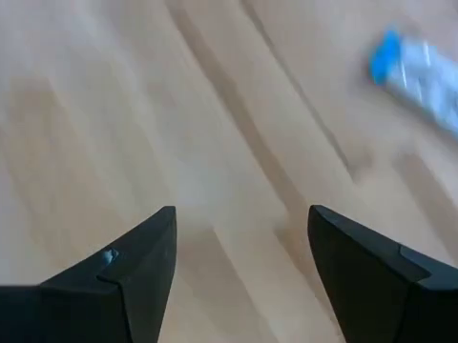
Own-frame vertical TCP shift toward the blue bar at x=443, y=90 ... up
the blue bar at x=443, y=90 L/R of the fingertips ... right
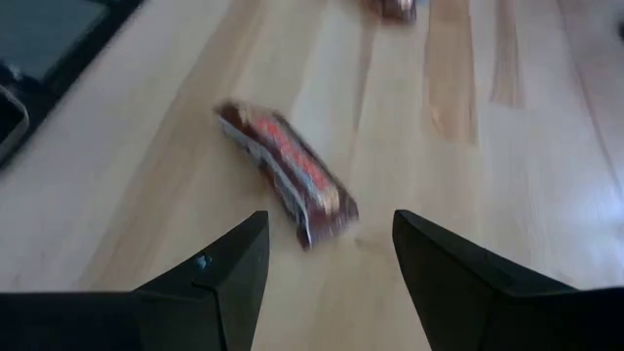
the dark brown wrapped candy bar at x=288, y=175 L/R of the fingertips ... left
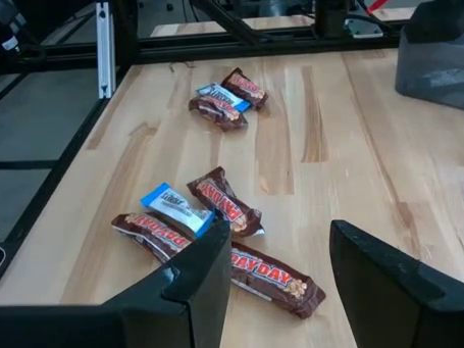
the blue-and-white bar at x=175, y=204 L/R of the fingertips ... left
